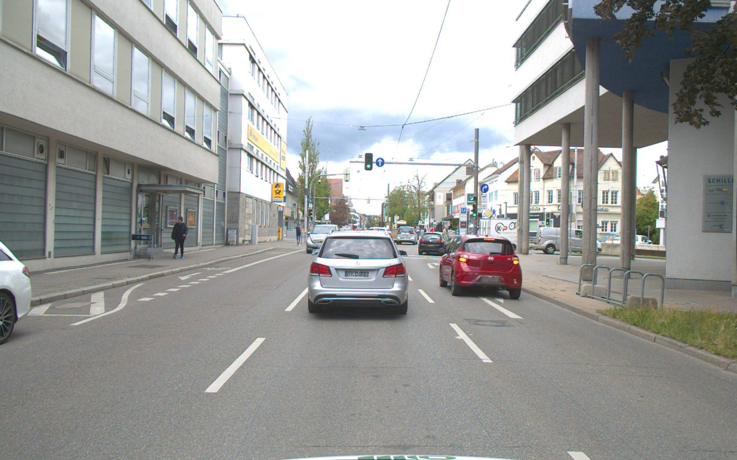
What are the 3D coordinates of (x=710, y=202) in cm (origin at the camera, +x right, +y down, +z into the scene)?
(1057, -72, 1952)

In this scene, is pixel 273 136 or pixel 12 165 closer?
pixel 12 165

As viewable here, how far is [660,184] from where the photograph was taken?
20.3 metres

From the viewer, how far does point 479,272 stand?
1459cm

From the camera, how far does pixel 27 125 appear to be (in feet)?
52.0

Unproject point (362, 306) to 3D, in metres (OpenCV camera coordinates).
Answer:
(-0.19, 1.28, 10.34)

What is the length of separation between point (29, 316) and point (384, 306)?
5.25 meters

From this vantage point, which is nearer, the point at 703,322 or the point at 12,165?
the point at 703,322

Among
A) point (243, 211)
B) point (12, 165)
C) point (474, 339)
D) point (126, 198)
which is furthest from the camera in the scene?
point (243, 211)

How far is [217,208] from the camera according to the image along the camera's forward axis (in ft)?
128

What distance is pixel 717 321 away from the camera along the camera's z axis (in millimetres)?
9951

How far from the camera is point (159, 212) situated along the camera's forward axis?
2835 cm

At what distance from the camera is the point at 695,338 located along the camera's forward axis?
8961 millimetres

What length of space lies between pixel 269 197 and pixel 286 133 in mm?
13291

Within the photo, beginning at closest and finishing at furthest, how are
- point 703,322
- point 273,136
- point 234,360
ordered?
point 234,360 → point 703,322 → point 273,136

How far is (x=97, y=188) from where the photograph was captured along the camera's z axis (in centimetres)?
2165

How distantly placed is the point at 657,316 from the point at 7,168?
15773 millimetres

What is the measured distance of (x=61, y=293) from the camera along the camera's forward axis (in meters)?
13.1

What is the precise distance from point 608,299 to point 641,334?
4.54 m

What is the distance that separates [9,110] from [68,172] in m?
5.19

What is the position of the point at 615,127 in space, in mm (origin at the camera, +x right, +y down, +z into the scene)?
(12781, -4991, 32889)

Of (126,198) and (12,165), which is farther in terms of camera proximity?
(126,198)

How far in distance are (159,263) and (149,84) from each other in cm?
680
